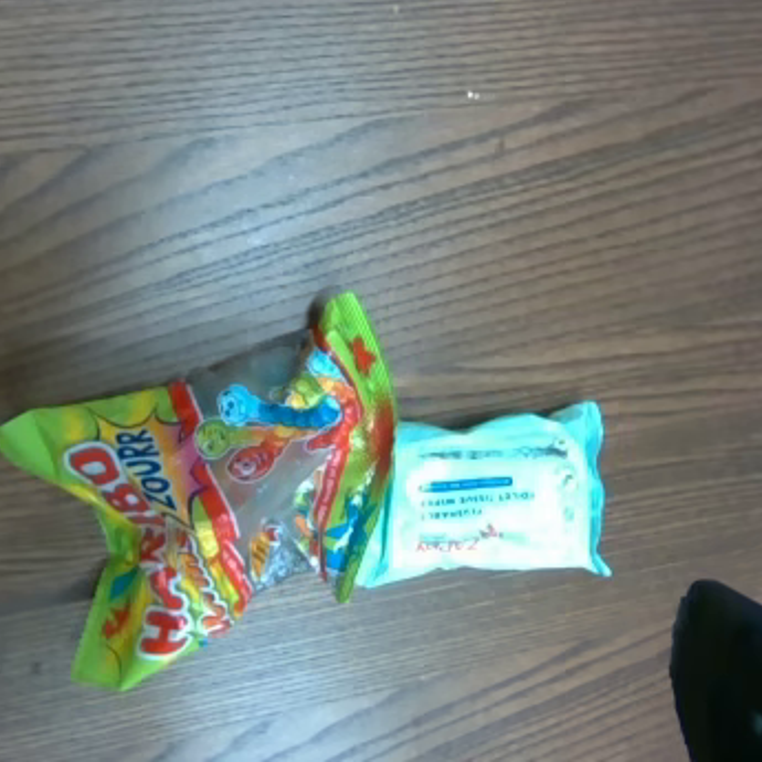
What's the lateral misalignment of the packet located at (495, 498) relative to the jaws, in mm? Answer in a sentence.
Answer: To line the gripper up with the packet located at (495, 498), it needs to move 98 mm to the right.
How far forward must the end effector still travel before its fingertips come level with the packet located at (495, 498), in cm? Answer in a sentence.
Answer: The axial distance from the jaws to the packet located at (495, 498) is 20.2 cm.
